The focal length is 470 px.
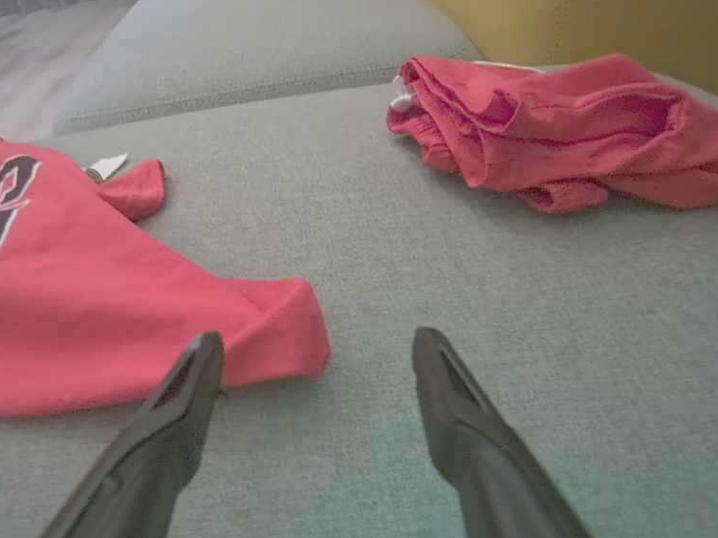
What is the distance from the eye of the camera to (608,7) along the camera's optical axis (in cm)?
50.4

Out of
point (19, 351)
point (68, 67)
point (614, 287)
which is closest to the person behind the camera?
point (19, 351)

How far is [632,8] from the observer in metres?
0.504

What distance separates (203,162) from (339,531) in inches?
9.36

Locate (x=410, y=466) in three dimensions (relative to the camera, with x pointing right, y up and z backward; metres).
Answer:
(0.017, -0.064, -0.150)

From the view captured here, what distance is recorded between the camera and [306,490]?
0.476 feet

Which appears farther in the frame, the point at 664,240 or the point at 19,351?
the point at 664,240

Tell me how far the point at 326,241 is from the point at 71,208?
12.1 centimetres

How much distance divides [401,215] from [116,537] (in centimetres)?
20.6

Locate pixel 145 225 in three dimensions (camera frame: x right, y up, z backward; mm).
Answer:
(-115, 24, -245)

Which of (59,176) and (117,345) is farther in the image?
(59,176)

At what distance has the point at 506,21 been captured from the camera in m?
0.582

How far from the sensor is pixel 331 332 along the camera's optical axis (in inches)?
7.45

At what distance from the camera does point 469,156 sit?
0.242m

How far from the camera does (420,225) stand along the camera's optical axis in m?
0.238

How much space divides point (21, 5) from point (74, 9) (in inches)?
19.83

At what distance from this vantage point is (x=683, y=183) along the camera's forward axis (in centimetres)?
23.4

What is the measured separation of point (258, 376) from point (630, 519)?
120 mm

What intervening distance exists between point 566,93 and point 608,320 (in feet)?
0.411

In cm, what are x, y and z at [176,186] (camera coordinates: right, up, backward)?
(-10.9, 4.9, -27.5)

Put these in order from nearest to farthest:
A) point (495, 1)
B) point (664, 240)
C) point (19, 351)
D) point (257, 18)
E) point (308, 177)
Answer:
point (19, 351)
point (664, 240)
point (308, 177)
point (495, 1)
point (257, 18)

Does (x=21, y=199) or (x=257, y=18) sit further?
(x=257, y=18)

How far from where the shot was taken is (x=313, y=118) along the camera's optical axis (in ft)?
1.135
